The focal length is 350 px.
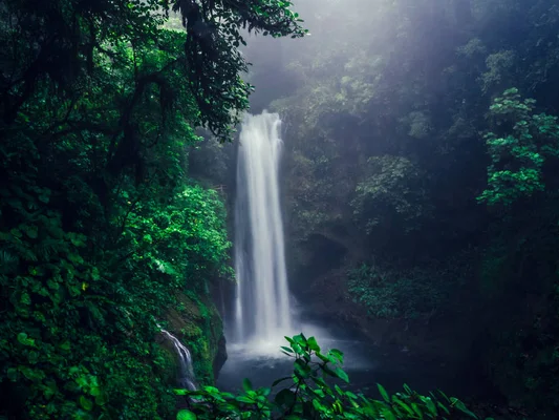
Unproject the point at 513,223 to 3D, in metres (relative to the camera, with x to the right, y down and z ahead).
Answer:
(10.09, 0.56, 15.37)

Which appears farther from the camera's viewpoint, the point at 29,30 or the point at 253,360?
the point at 253,360

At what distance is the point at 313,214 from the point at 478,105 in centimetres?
1076

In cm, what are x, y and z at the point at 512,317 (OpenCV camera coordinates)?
(810, 374, 1240)

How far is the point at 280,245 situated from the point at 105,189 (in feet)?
55.1

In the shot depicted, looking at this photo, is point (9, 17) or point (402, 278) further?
point (402, 278)

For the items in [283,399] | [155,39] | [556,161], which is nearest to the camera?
[283,399]

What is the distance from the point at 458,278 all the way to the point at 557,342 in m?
7.85

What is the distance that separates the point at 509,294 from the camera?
518 inches

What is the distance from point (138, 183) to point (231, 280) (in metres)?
12.9

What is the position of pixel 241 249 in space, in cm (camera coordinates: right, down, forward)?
(-231, 240, 2141)

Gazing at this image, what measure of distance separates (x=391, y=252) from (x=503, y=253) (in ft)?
21.5

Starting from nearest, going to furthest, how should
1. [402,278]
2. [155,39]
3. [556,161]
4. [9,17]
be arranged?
[9,17] < [155,39] < [556,161] < [402,278]

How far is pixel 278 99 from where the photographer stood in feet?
95.0

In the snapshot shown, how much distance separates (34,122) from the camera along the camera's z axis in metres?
6.03

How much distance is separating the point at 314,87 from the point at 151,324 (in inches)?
907

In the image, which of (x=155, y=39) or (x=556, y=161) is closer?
(x=155, y=39)

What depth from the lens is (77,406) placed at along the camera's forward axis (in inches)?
115

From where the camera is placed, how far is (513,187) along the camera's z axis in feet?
46.1

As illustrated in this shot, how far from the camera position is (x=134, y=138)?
6460 mm

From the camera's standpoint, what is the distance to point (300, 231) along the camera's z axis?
73.4 ft

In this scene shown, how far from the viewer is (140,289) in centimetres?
793

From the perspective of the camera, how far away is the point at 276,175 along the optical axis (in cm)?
2364
